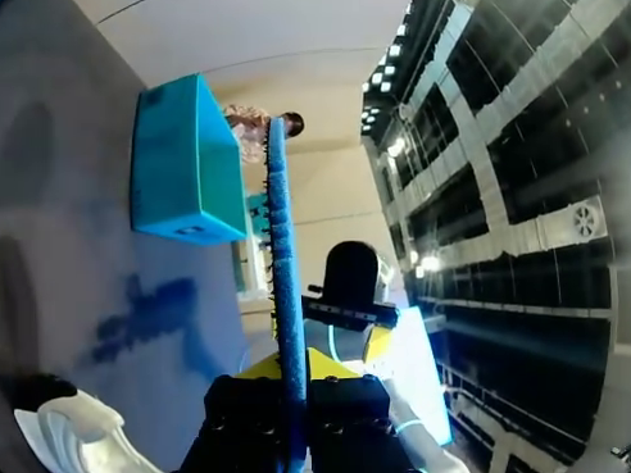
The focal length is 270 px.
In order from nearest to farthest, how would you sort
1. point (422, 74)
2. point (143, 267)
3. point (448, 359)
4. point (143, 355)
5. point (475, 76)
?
point (143, 355) < point (143, 267) < point (475, 76) < point (422, 74) < point (448, 359)

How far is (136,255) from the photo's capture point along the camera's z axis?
39.8 cm

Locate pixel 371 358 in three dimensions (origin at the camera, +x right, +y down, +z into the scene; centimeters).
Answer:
(5.2, 10.9, 22.4)

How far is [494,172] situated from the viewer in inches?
149.81

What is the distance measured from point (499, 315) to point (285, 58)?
4980mm

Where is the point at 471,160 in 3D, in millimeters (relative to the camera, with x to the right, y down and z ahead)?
(2870, -1398, 4260)

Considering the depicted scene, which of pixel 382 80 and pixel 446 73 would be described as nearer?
pixel 446 73

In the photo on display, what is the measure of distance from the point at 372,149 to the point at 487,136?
3.227m

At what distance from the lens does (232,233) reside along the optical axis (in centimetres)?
63.7

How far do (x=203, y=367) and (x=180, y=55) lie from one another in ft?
5.609

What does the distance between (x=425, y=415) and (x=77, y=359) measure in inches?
72.84

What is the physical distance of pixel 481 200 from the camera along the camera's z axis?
4.205 meters

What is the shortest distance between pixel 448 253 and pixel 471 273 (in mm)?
764

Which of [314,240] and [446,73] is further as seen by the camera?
[446,73]

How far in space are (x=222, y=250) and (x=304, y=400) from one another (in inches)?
36.57

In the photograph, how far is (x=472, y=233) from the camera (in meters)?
4.528

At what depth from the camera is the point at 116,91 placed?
0.339 m

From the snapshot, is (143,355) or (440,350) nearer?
(143,355)

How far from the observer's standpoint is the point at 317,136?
2.747 metres

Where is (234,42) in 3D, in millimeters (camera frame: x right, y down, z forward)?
(-477, -1202, 1306)

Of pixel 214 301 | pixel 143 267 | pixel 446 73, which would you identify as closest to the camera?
pixel 143 267

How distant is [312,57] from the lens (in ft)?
5.474

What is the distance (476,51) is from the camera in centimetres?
330.5
